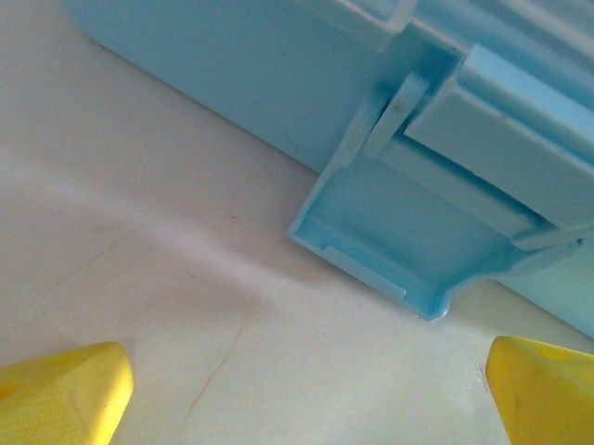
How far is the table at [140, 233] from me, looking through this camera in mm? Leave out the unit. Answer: 101
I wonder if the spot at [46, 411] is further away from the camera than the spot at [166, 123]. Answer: no
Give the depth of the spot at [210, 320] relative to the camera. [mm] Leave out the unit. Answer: 98
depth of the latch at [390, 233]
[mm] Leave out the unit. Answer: 95
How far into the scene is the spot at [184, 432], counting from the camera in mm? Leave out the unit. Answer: 90
